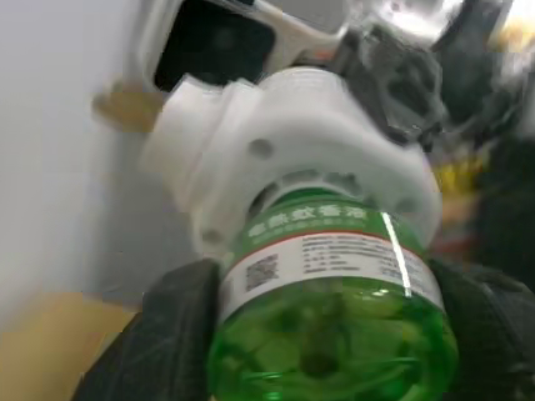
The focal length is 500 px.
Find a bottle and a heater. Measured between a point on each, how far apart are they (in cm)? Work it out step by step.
Bottle: at (330, 332), depth ~ 7.7 cm
Heater: at (296, 139), depth ~ 10.9 cm
Offset in the image plane ~ 3.6 cm
Depth offset = 10.9 - 7.7 = 3.2 cm
Total distance = sqrt(offset in the image plane**2 + depth offset**2) = sqrt(3.6**2 + 3.2**2) = 4.8 cm
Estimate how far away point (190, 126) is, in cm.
11.5
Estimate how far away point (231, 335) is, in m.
0.078
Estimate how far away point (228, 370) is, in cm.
8.2
